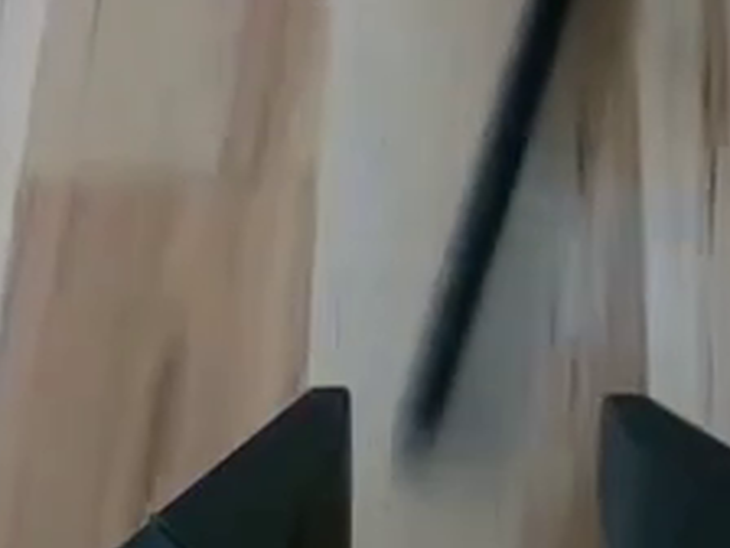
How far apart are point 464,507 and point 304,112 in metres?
0.059

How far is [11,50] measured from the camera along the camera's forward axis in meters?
0.161

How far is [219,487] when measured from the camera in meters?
0.080

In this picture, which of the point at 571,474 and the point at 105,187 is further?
the point at 105,187

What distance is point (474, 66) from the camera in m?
0.150

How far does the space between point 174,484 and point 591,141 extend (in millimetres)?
72

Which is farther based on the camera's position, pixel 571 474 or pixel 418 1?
pixel 418 1

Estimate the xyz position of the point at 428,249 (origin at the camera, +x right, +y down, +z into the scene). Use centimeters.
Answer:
(0.9, -0.3, 14.3)

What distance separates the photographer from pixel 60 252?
0.150 m

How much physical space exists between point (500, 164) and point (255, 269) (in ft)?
0.120

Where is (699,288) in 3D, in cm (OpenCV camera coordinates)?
(4.4, 0.2, 13.6)

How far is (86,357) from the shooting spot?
0.476 feet

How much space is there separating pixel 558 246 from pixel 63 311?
68 mm

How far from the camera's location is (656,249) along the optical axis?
138 mm

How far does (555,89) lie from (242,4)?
48 millimetres

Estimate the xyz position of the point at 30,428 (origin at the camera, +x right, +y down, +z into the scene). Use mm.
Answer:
(-45, 21, 143)

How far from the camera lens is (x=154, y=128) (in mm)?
154

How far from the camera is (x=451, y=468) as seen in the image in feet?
0.439

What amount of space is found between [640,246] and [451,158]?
0.093 ft

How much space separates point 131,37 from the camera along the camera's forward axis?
0.522 ft
